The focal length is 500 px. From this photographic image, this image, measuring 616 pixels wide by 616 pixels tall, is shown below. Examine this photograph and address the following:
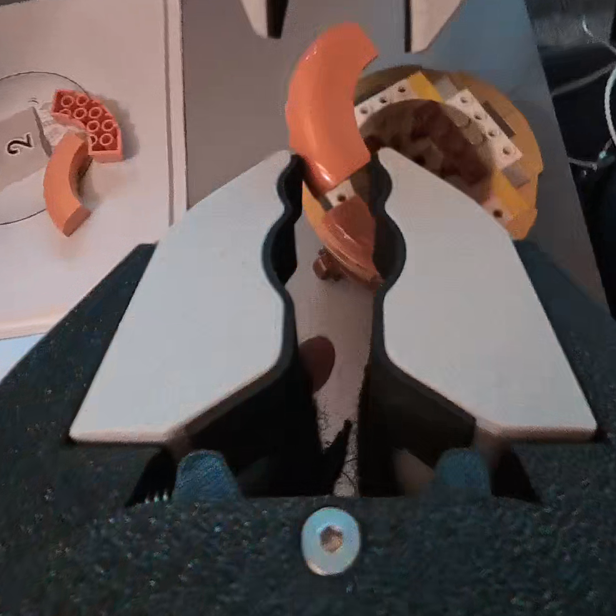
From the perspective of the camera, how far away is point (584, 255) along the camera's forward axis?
0.214 m

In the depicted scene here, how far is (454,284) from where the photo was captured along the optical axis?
0.085 m

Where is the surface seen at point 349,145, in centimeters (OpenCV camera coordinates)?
(1.1, -4.2, 12.0)

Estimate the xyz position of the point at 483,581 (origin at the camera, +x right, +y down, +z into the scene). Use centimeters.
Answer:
(1.7, 2.4, 5.3)

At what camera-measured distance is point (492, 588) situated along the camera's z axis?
5.3 centimetres

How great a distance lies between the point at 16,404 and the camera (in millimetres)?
74

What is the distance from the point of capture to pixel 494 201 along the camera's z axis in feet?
0.514

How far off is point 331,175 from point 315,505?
0.264 feet

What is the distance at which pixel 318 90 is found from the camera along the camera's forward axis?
0.383 ft

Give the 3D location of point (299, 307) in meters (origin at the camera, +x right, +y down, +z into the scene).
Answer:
(-0.003, -0.004, 0.227)

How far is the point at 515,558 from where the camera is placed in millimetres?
54

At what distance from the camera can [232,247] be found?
3.72 inches

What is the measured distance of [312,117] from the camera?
0.116 meters
